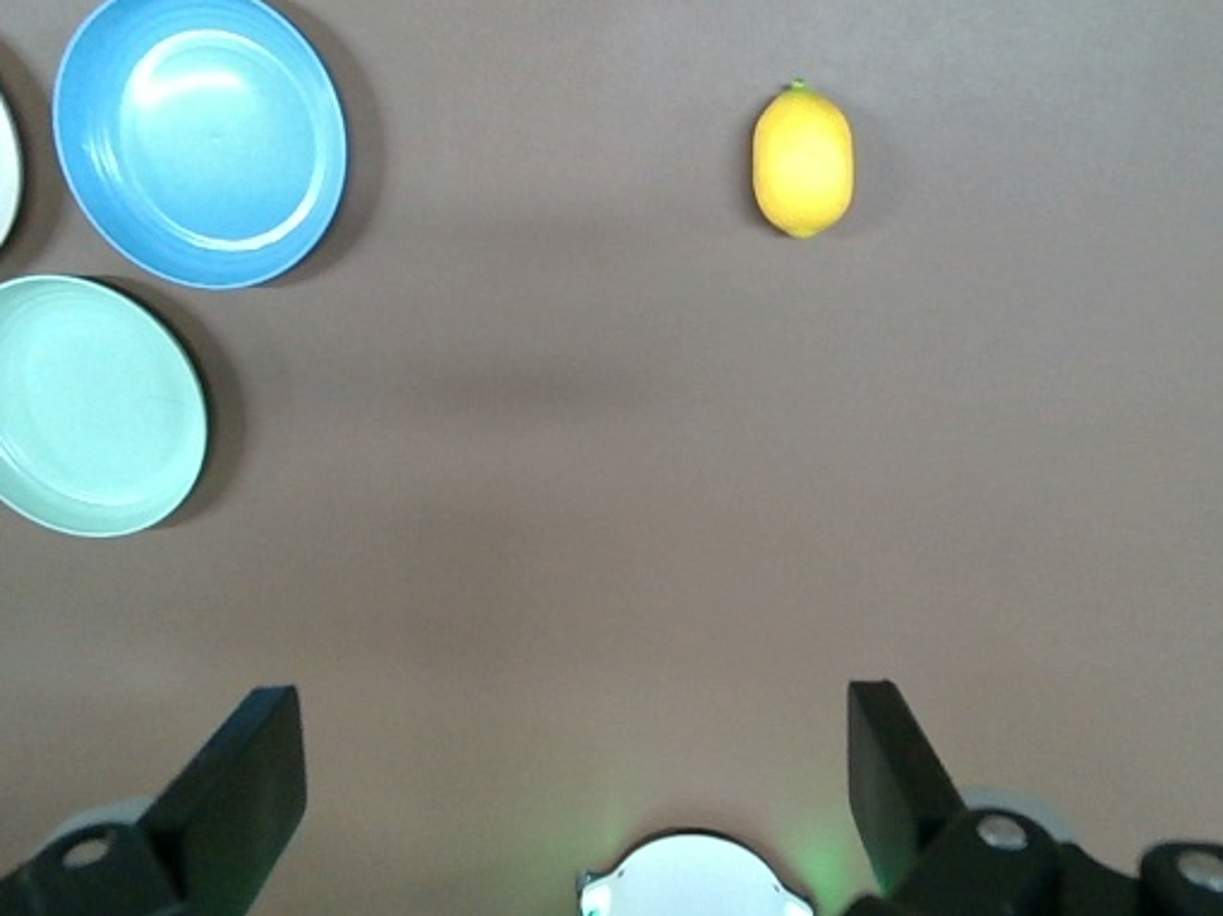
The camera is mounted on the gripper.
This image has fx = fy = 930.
Determine whether the lemon seen at (802, 152) is wider than 24 millimetres. Write 1 for yes and 0 for no. 1
Before I go further, how long is the lemon seen at (802, 152)? No need to be exact. Spell it out. ninety-three millimetres
